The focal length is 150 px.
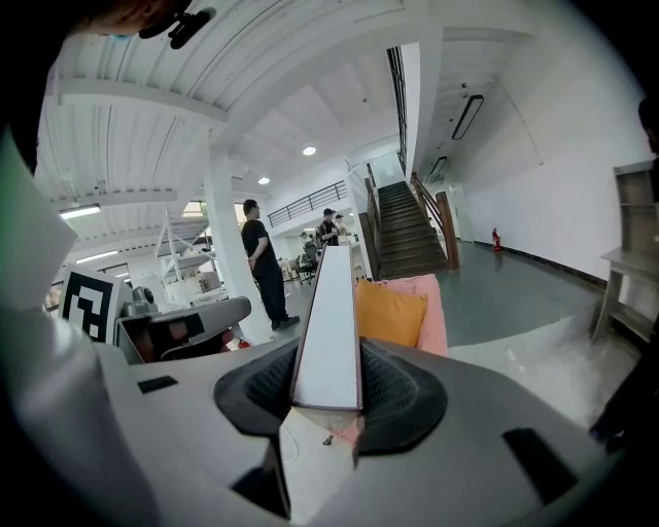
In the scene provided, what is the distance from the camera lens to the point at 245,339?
4.905ft

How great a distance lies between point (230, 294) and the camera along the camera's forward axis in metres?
1.49

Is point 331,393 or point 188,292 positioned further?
point 188,292

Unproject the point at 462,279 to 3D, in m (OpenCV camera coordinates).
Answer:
(1.805, 0.236, 1.756)

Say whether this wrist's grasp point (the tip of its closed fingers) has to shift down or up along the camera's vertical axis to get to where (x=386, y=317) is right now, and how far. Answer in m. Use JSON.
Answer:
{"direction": "down", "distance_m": 0.205}

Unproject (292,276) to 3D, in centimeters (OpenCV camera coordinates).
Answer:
(-117.1, 43.1, 464.8)

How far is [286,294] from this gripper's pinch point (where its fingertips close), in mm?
3531

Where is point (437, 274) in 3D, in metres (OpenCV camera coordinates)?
(1.686, 0.192, 2.199)

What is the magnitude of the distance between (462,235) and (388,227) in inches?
101.53

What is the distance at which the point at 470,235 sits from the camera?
3.40m

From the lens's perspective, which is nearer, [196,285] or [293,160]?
[196,285]

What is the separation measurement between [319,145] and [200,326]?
643.6 centimetres

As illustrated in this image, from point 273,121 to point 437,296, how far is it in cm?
519.2

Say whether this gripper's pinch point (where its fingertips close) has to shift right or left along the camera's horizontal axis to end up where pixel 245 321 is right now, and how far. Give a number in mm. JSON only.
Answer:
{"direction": "left", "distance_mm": 912}

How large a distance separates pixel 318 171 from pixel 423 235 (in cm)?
527.3

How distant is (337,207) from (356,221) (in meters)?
3.83

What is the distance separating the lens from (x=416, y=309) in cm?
66.7

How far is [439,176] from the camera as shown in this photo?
3.92 meters

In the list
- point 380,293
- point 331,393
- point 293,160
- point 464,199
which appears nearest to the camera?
point 331,393

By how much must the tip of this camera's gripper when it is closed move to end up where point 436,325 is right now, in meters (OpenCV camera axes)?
(0.470, 0.228, 0.477)

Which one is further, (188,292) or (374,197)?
(374,197)

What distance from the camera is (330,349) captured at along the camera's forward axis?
8.7 cm

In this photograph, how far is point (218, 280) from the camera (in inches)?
63.48

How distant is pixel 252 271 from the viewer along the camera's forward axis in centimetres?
165.3

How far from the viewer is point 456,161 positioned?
110.69 inches

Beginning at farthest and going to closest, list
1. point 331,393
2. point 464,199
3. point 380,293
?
1. point 464,199
2. point 380,293
3. point 331,393

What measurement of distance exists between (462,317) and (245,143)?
20.154ft
